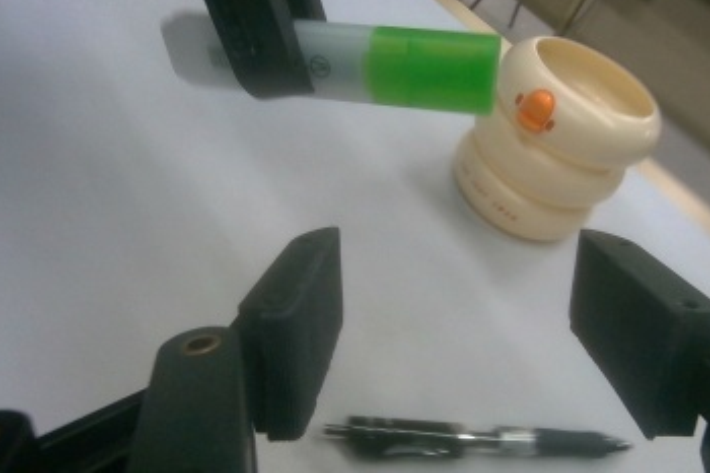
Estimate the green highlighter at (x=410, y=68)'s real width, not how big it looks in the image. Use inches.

0.9

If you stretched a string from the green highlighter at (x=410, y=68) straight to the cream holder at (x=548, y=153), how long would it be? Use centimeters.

13.4

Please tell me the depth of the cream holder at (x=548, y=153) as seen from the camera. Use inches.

9.6

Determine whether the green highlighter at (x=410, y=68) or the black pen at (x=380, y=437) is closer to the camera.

green highlighter

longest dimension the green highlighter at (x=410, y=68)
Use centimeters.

6.1

